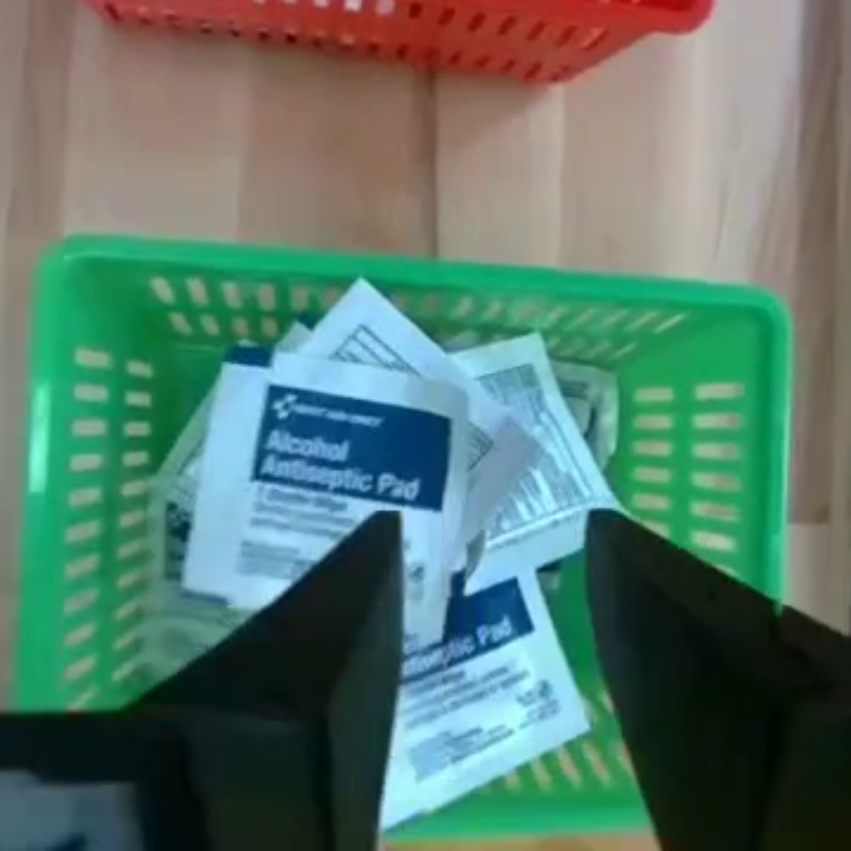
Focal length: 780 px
The sideways direction that takes the gripper toward the red basket at column 528, row 39 is right.
The small white-blue alcohol wipe packet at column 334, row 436 lies, in relation to the red basket at column 528, row 39, on the left side of it in the image.
Toward the red basket at column 528, row 39, the small white-blue alcohol wipe packet must move in the image in this vertical direction: up.
